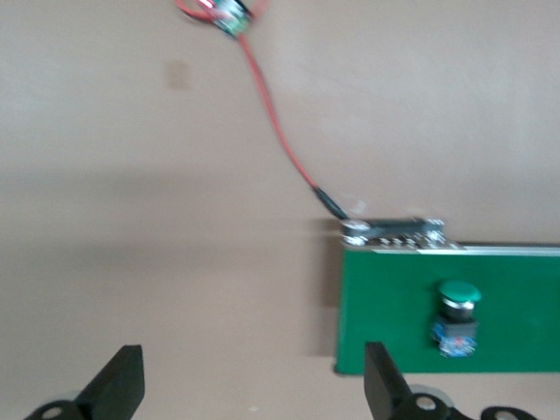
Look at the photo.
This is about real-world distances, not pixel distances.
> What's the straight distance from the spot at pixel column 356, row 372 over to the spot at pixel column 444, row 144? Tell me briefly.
28.7 cm
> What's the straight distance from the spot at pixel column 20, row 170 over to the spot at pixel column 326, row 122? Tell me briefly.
~35.8 cm
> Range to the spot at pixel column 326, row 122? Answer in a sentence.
It's 43.7 cm away.
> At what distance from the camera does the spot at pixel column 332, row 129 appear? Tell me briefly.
About 43.8 cm from the camera.
